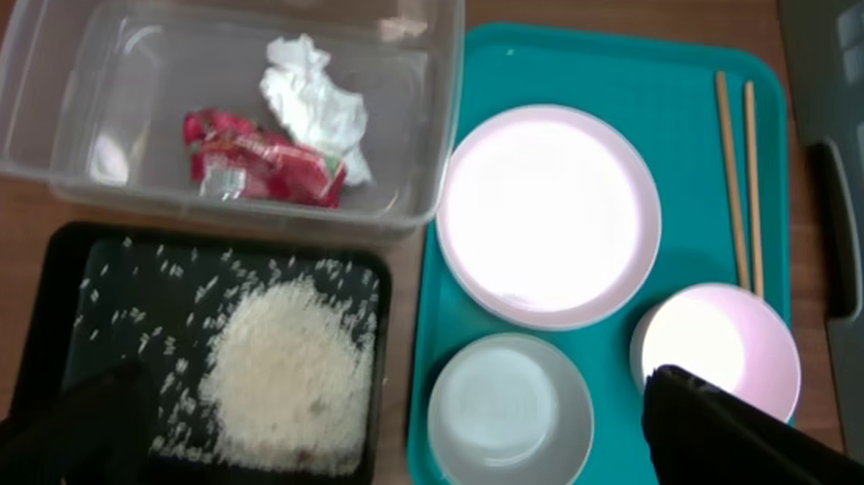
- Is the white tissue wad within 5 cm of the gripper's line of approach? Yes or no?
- No.
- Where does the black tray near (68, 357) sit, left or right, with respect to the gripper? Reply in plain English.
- Left, judging by the image.
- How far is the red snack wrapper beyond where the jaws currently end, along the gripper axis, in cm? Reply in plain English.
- That'd be 30.6 cm.
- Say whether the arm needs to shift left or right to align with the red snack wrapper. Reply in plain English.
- From what I can see, left.
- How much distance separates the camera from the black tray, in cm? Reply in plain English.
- The black tray sits about 41.0 cm away.
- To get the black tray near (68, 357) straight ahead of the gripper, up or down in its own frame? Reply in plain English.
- You'd move down.
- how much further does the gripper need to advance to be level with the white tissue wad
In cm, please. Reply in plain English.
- 32.3 cm or so.
